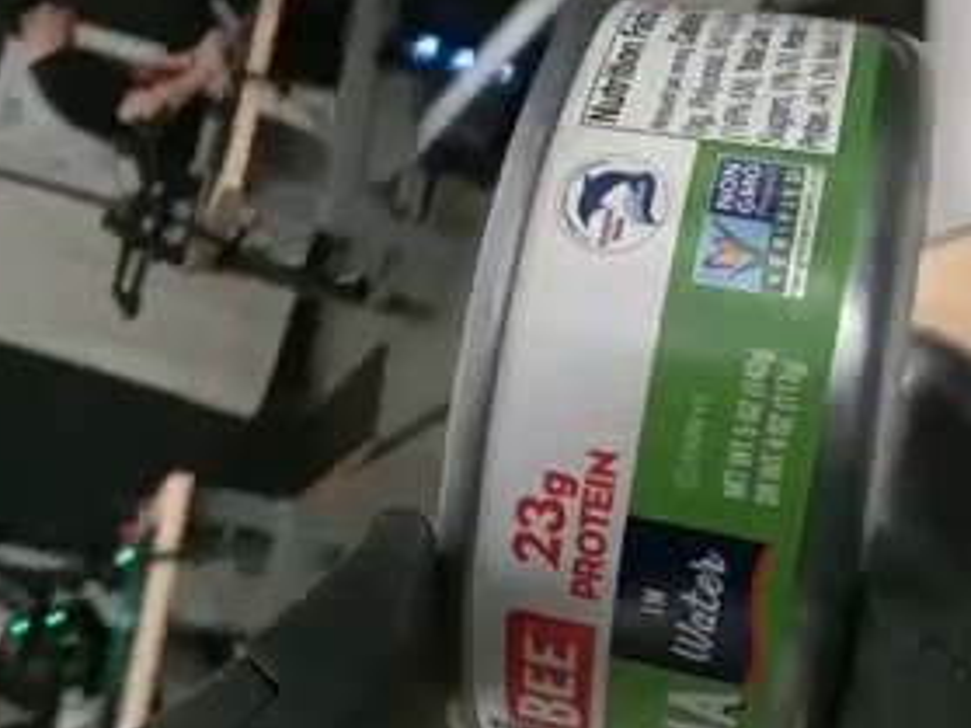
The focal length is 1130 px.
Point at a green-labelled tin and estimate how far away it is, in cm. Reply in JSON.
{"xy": [694, 398], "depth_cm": 8.7}
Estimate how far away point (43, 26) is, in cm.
351.9
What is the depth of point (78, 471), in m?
3.828
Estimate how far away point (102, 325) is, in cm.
383.6
